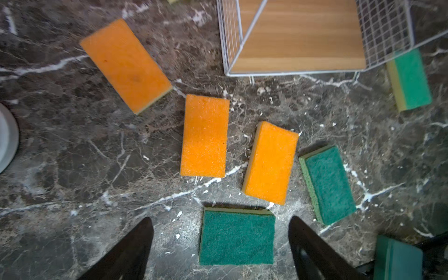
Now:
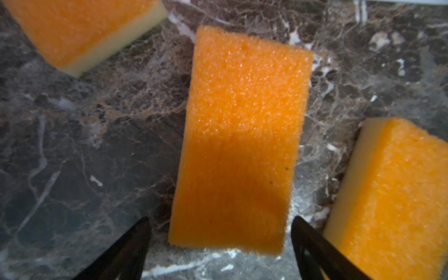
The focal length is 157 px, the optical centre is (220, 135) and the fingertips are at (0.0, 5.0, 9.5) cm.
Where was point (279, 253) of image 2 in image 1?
[223, 176]
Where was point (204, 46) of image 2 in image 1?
[189, 101]
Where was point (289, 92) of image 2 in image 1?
[221, 115]
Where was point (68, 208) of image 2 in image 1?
[134, 170]
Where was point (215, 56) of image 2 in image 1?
[193, 104]
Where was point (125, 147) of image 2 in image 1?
[157, 142]
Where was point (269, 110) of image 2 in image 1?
[214, 122]
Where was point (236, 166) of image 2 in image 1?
[204, 144]
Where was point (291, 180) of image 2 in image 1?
[225, 147]
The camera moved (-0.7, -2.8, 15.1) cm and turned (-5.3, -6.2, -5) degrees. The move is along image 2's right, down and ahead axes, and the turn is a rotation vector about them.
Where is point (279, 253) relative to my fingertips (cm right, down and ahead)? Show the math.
Match in image 1: (223, 176)
Lens distortion: small
Corrected for the turn = (223, 176) rotated by (5.3, 6.2, 5) degrees = (237, 162)
Parallax in y = 162 - 253 = -91 px
Pixels from centre = 162 - 135 = 27 px
Depth = (focal length * move down - pixels from centre * move ahead) / parallax = (157 * (-2.8) - 27 * 15.1) / (-91) = (-439.6 - 407.7) / (-91) = -847.3 / (-91) = 9.3 cm
Right of the camera: about 3.5 cm
Down from the camera: about 6.5 cm
From the fingertips = (right, down, depth) - fingertips = (3.5, 6.5, 9.3) - (0.0, 5.0, 9.5) = (3.5, 1.5, -0.2) cm
Would closing now pinch that exact spot? maybe
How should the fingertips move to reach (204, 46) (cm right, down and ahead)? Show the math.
Match in image 1: (189, 101)
Lens distortion: small
Corrected for the turn = (189, 101) rotated by (5.3, 6.2, 5) degrees = (210, 84)
Parallax in y = 84 - 46 = 38 px
Pixels from centre = 84 - 135 = -51 px
Depth = (focal length * move down - pixels from centre * move ahead) / parallax = (157 * (-2.8) - (-51) * 15.1) / 38 = (-439.6 - (-770.1)) / 38 = 330.5 / 38 = 8.7 cm
Right of the camera: about -0.9 cm
Down from the camera: about -4.6 cm
From the fingertips = (right, down, depth) - fingertips = (-0.9, -4.6, 8.7) - (0.0, 5.0, 9.5) = (-0.9, -9.6, -0.8) cm
Would closing now pinch that exact spot? no
